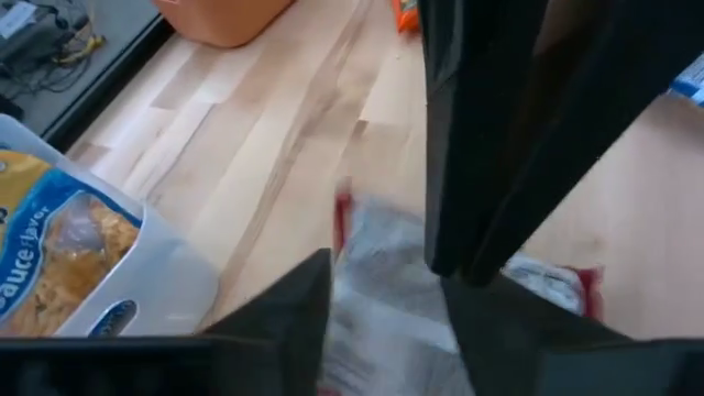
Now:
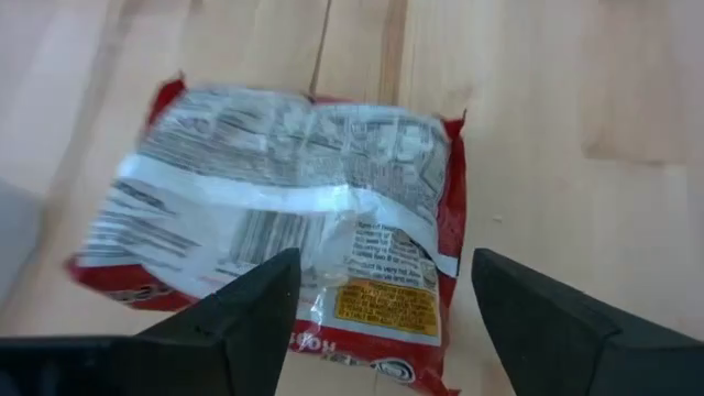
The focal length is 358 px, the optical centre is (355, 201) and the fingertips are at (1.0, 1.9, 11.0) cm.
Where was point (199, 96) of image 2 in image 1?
[374, 225]
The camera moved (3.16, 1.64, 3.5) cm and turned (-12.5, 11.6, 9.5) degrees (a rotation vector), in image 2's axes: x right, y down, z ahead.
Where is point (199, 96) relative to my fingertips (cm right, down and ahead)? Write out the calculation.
Match in image 1: (374, 225)
Lens distortion: small
Without the rotation = (374, 225) rotated by (12.5, -11.6, -9.5) degrees = (298, 149)
Disparity in x = 298 − 199 = 99 px
Pixels from centre = 298 − 355 = -57 px
Depth = (focal length × move right − pixels from centre × move ahead) ÷ disparity = (358 × 3.16 − (-57) × 3.5) ÷ 99 = (1131.28 − (-199.5)) ÷ 99 = 1330.78 ÷ 99 = 13.4 cm
Right of the camera = (x − centre x) × depth ÷ focal length = (199 − 355) × 13.4 ÷ 358 = -5.8 cm
Down from the camera = (y − centre y) × depth ÷ focal length = (96 − 201) × 13.4 ÷ 358 = -3.9 cm
From the fingertips = (right, down, depth) − fingertips = (-5.8, -3.9, 13.4) − (1.0, 1.9, 11.0) = (-6.8, -5.8, 2.4) cm
Between the fingers? no
